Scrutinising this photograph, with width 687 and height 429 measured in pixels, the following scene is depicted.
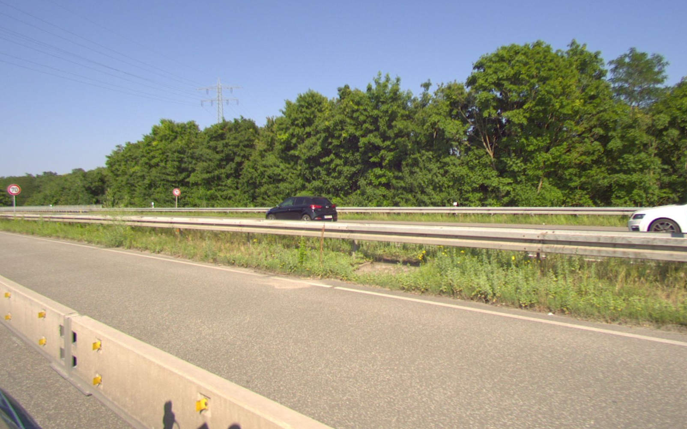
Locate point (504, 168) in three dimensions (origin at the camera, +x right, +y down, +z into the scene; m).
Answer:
(9.95, -2.74, 26.13)

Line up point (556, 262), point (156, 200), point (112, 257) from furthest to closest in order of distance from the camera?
point (156, 200) > point (112, 257) > point (556, 262)

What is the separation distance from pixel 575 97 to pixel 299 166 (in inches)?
787

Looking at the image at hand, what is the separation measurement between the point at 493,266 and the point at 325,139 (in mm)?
26597

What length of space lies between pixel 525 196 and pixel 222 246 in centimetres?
1790

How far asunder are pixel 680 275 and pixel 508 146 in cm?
2229

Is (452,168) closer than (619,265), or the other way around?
(619,265)

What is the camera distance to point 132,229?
17.6m

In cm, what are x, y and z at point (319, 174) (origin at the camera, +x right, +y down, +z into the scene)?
(-187, -309, 3337)

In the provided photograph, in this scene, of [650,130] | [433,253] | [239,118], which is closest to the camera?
[433,253]

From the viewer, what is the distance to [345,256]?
31.7 feet

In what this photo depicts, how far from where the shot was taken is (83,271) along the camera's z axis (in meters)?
9.89

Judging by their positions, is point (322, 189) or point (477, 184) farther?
point (322, 189)

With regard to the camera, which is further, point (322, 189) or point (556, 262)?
point (322, 189)

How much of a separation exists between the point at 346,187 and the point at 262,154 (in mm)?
9113

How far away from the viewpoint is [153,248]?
13332mm

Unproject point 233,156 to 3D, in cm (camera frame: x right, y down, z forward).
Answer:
(-1071, -557, 4159)

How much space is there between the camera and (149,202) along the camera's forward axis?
54651mm

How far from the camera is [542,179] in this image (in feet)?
85.0

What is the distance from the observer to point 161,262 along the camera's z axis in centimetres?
1122

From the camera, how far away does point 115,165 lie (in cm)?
5933

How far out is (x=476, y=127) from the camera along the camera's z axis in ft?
96.2

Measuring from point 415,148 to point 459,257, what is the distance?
21.0 metres
